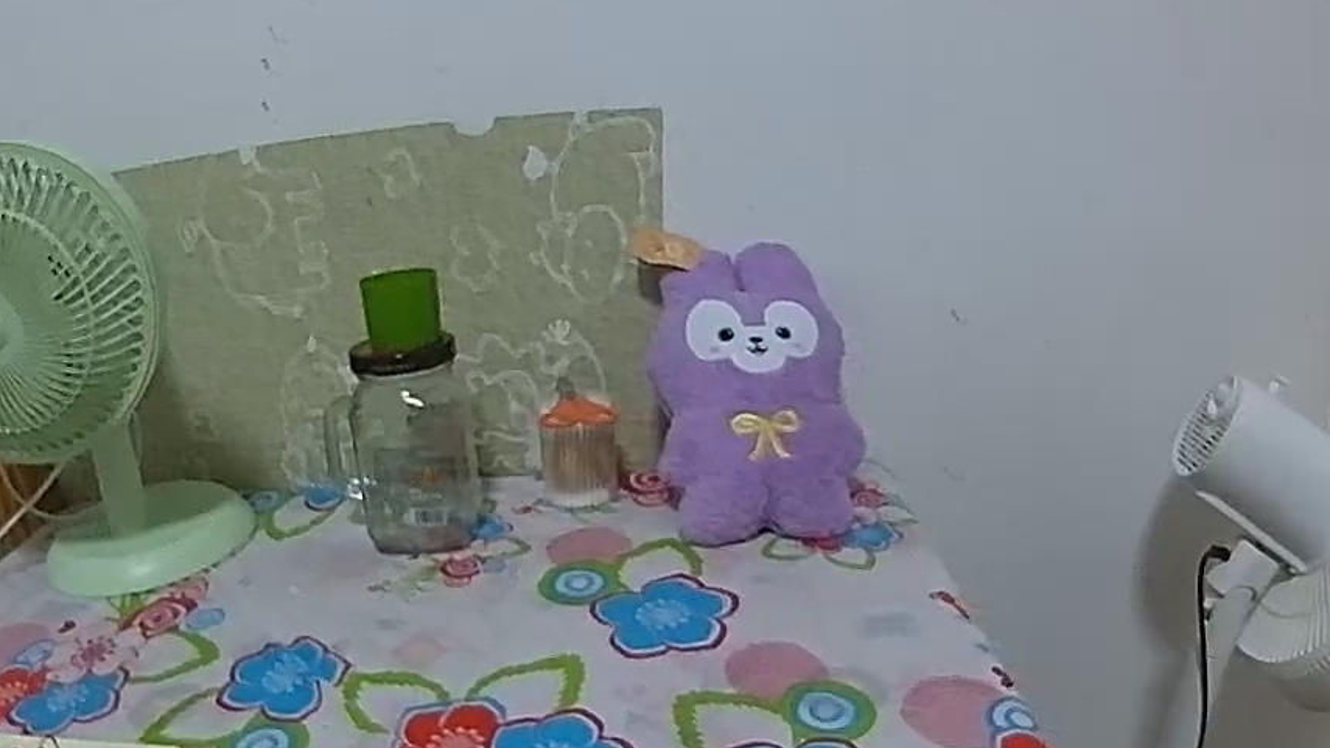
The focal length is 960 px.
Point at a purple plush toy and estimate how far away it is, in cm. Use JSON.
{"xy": [767, 443], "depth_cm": 61.5}
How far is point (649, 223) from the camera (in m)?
0.701
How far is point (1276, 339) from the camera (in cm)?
71.5
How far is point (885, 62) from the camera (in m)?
0.647
